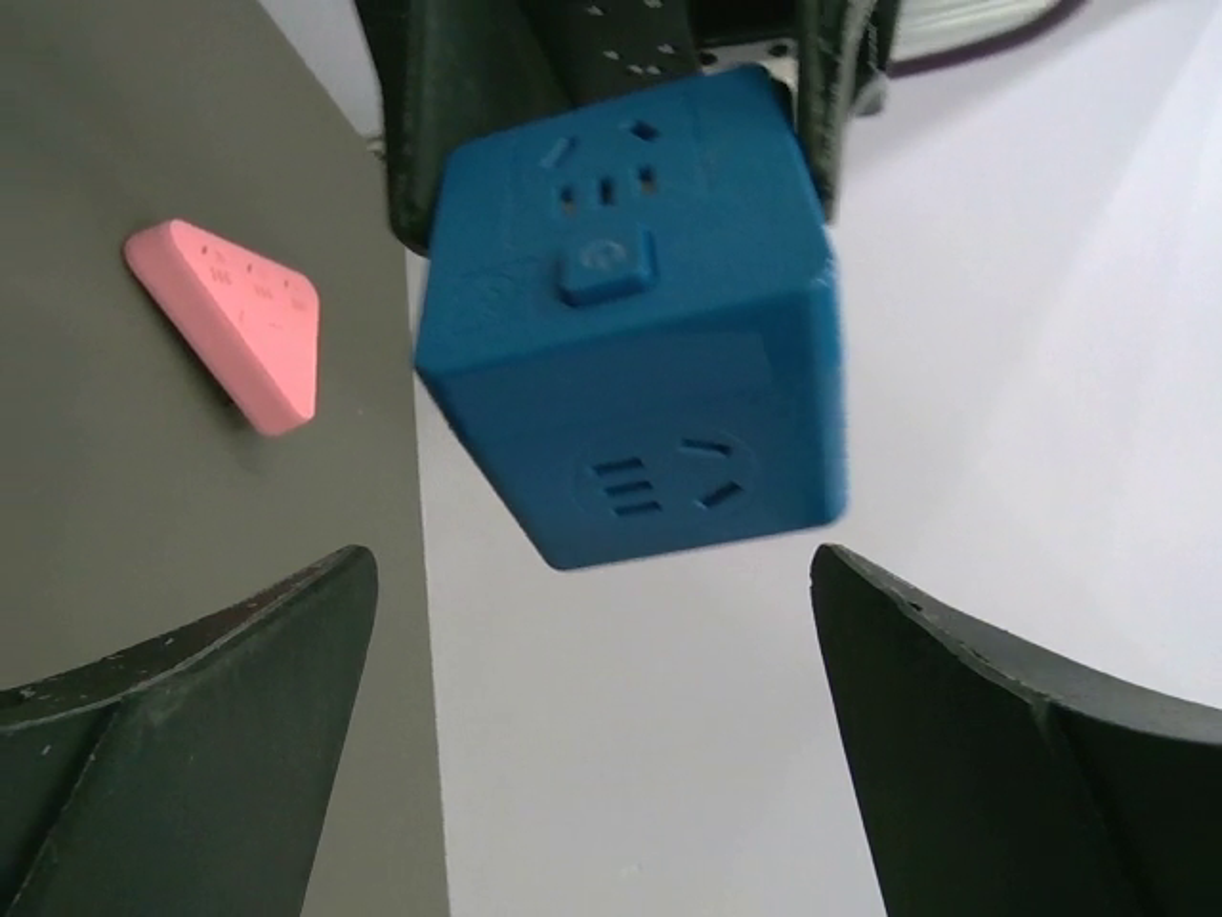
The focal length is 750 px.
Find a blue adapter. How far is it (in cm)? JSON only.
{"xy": [631, 348], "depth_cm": 9.8}
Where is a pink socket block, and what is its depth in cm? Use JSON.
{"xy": [239, 306], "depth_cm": 43.6}
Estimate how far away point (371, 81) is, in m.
0.76
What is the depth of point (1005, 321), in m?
0.69
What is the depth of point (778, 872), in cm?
62.6
